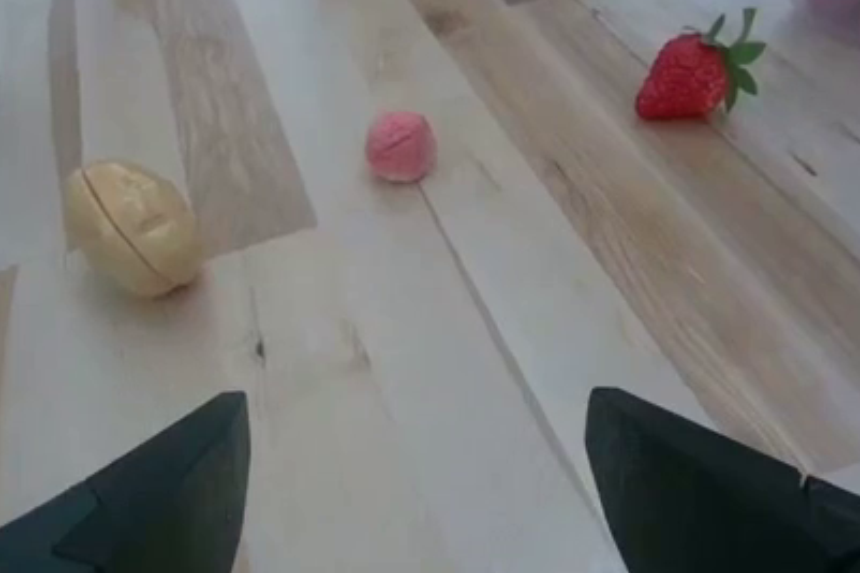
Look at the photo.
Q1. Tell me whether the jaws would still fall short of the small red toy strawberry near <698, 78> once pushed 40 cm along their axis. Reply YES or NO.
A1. NO

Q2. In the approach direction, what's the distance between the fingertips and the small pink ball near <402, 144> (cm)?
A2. 17.9 cm

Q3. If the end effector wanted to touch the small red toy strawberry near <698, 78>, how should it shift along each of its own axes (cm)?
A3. right 12.4 cm, up 4.1 cm and forward 18.8 cm

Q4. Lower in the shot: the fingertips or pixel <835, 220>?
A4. the fingertips

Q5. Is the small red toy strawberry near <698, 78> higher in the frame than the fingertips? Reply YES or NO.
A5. YES

